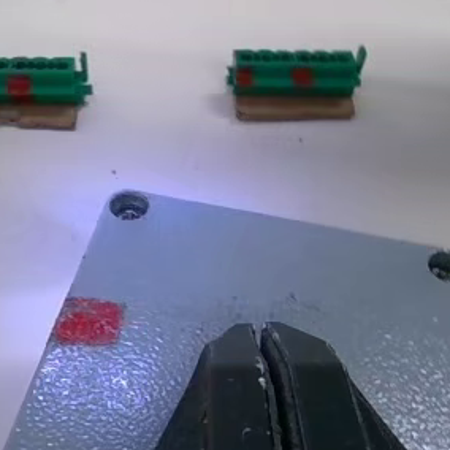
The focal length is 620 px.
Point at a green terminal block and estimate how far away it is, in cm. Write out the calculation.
Position in the image: (259, 73)
Edges: (228, 75), (360, 71)
Size in the image = sqrt((360 - 228)^2 + (75 - 71)^2) = 132 px
Real size ≈ 4.5 cm
Depth = focal length * real size / size in the image = 620 * 4.5 / 132 = 21.1 cm
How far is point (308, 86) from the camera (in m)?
0.21
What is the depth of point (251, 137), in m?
0.21
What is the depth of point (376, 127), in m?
0.22
